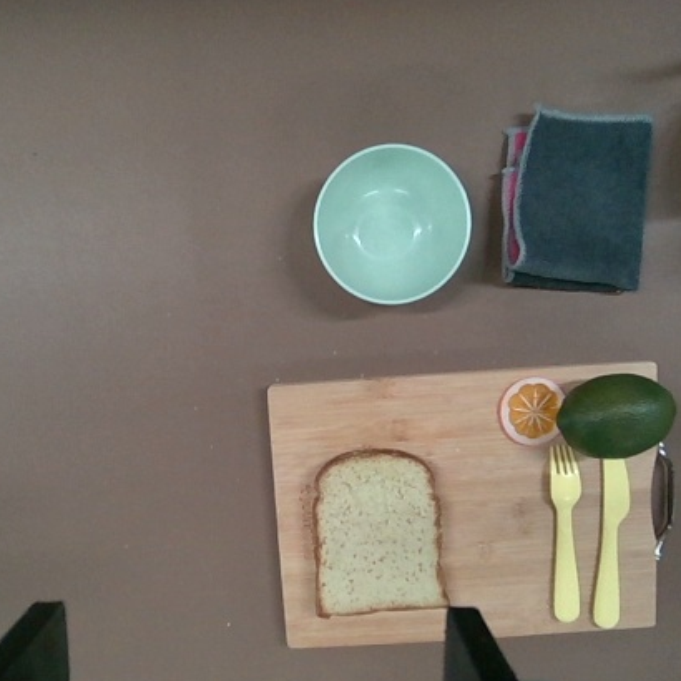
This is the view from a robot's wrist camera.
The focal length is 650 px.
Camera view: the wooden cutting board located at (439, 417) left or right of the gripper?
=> Right.
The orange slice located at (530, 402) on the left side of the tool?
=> No.
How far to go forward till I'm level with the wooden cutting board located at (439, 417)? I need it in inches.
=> Around 15.1 in.
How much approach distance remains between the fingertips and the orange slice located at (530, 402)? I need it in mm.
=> Around 375 mm.
